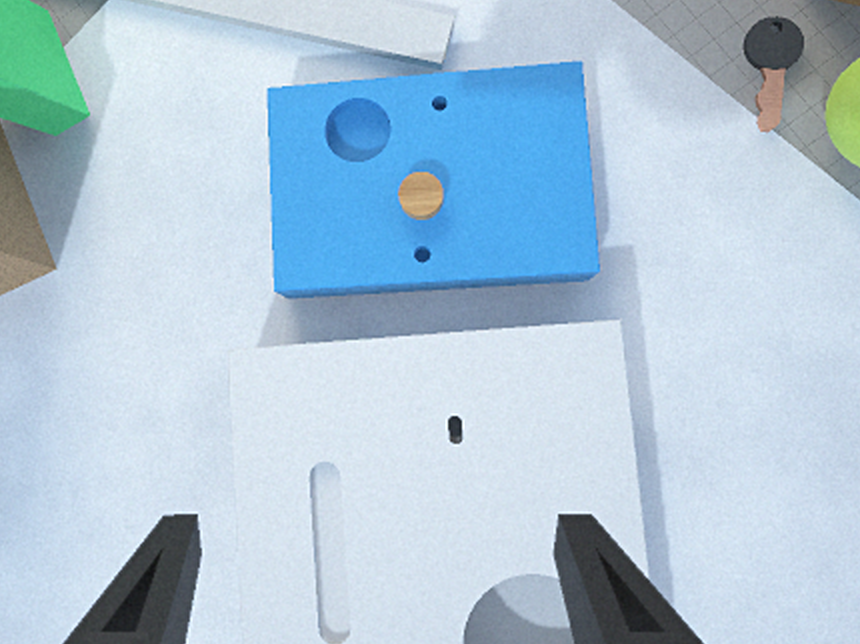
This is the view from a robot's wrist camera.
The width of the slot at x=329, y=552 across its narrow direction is 0.009 m.
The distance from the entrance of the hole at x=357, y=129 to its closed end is 0.008 m.
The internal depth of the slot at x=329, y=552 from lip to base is 0.004 m.
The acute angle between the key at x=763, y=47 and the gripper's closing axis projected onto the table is 73°.
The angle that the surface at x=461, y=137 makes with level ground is 0°.
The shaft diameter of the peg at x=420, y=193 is 0.014 m.
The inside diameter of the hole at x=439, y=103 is 0.005 m.
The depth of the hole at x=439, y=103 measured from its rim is 0.008 m.
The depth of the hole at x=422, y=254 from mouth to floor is 0.006 m.
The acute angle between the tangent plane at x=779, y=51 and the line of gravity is 90°.
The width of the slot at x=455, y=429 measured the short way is 0.004 m.
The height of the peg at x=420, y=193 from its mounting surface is 0.008 m.
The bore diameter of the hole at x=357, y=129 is 0.021 m.
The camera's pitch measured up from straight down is 4°.
